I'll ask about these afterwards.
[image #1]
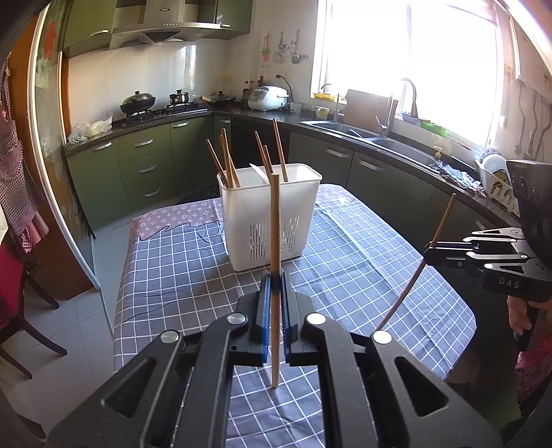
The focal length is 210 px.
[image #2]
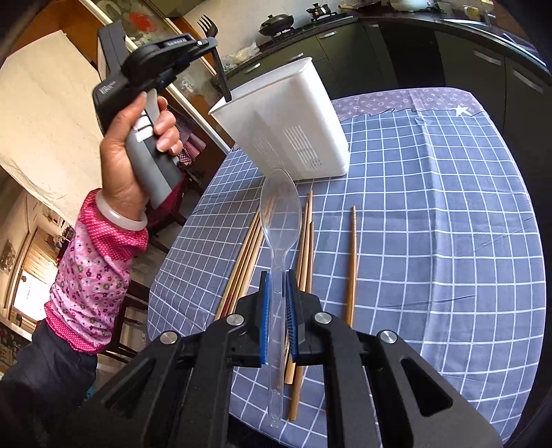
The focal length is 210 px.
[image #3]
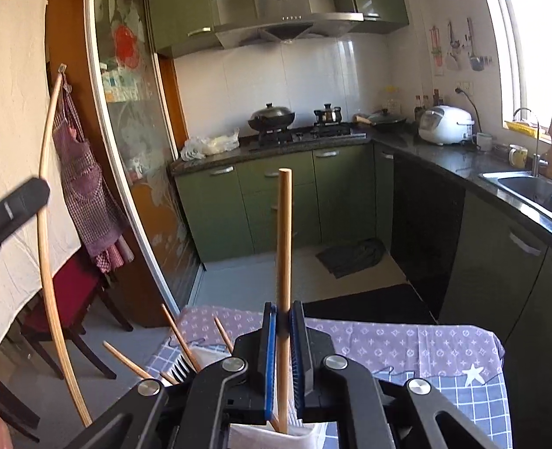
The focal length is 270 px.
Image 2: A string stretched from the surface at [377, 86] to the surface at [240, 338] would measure seven feet.
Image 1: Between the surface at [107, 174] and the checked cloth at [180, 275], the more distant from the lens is the surface at [107, 174].
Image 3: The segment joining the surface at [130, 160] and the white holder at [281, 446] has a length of four feet.
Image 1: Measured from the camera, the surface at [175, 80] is five feet away.
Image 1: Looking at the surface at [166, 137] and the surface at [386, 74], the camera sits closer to the surface at [386, 74].
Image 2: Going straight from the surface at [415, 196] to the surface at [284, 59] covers five feet.
